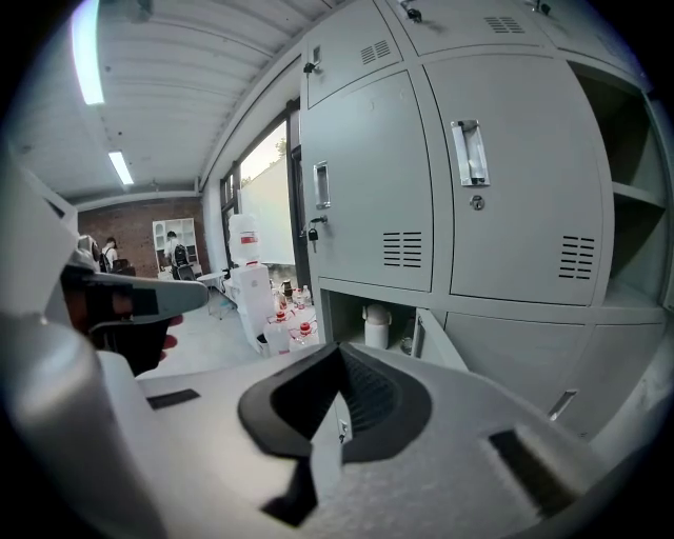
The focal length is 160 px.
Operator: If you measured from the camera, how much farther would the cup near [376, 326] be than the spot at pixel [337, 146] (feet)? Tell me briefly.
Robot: Estimated 0.4 feet.
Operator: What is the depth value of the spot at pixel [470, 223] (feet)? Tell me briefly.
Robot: That's 0.6 feet.
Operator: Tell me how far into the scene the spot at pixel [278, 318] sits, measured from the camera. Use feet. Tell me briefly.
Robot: About 3.7 feet.
